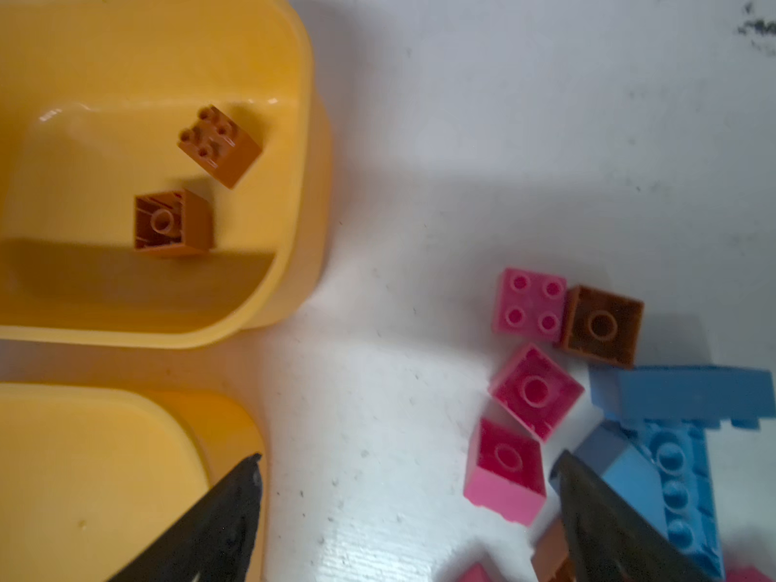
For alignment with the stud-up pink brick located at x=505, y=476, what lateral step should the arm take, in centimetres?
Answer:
Right by 4.1 centimetres.
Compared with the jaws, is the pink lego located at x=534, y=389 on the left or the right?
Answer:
Right.
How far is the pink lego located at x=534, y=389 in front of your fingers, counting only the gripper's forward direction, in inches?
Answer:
Around 2.5 inches.
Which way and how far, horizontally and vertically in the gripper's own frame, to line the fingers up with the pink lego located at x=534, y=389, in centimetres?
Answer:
Right by 6.1 centimetres, down by 2.7 centimetres.
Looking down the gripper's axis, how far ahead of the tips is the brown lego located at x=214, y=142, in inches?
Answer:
Around 5.7 inches.
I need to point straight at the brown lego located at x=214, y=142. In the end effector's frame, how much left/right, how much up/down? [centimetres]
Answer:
Left by 11.8 centimetres, up by 7.3 centimetres.
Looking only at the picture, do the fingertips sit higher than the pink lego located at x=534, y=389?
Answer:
No.
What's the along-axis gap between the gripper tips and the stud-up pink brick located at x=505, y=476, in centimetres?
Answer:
Around 3.3 centimetres.
